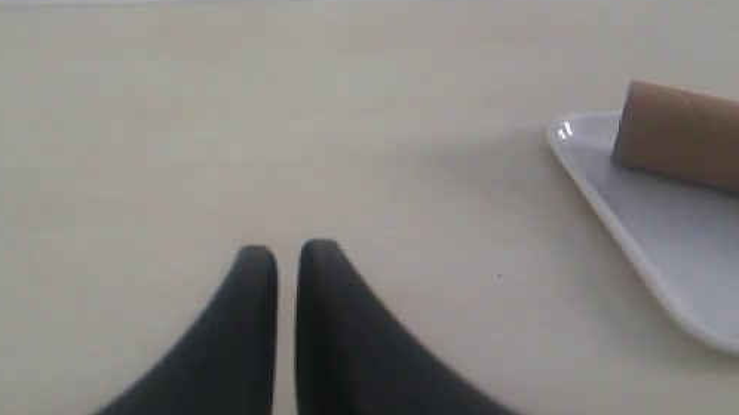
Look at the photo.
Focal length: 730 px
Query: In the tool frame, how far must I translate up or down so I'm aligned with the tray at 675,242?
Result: Down: 11.7 cm.
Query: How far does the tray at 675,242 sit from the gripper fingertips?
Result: Around 33.6 cm.
